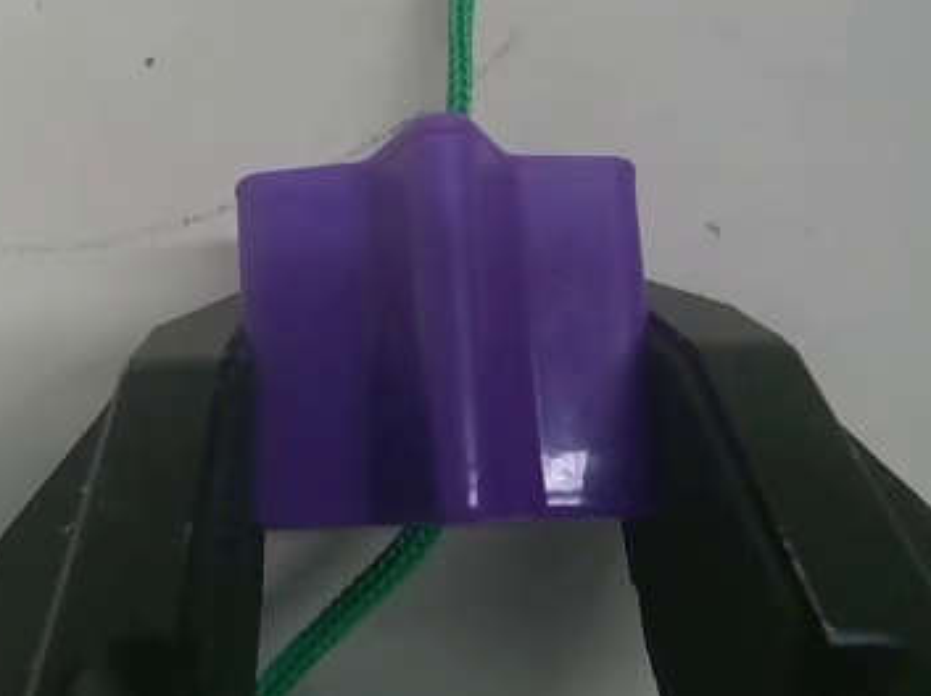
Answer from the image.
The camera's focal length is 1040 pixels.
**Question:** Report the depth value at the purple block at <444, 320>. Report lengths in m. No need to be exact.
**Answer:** 0.08 m.

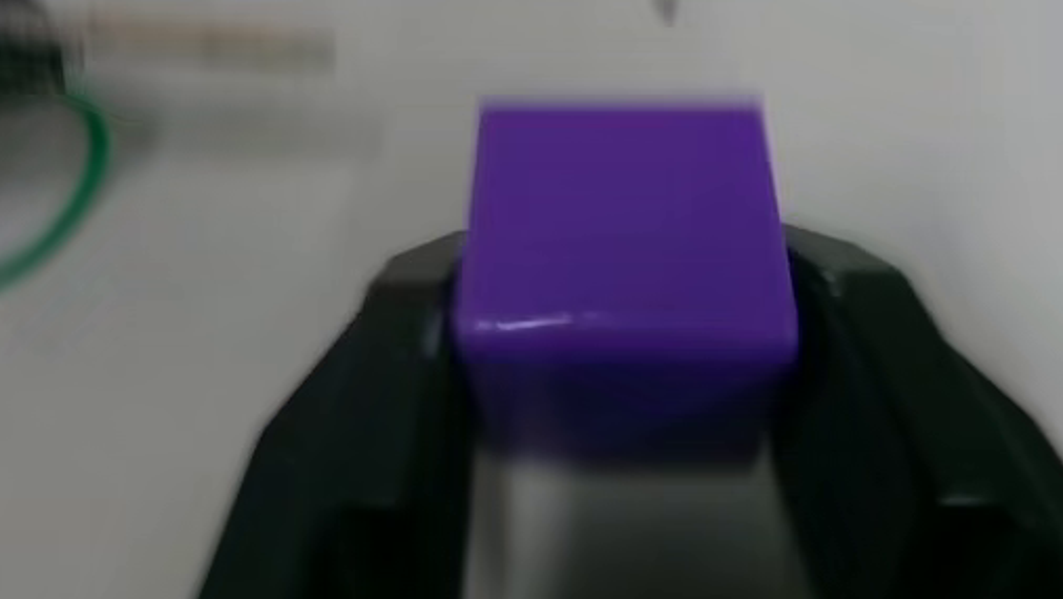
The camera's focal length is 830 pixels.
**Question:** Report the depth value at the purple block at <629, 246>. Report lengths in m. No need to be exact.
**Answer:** 0.08 m.

